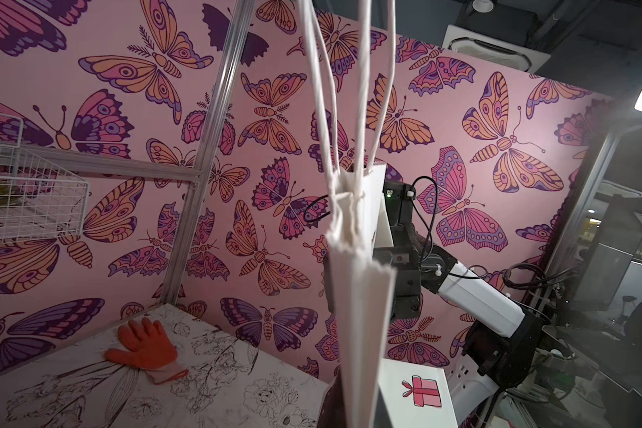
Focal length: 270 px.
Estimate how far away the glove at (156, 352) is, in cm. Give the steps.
True span ≈ 16.7 cm
Edge pixels: (118, 333), (179, 363)
Span in the image = √((179 − 118)² + (363 − 333)²) = 68 px
Depth = focal length × true span ÷ span in the image = 270 × 16.7 ÷ 68 = 66.3 cm
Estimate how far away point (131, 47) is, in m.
0.559
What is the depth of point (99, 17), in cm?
49.7
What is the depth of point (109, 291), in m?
0.690
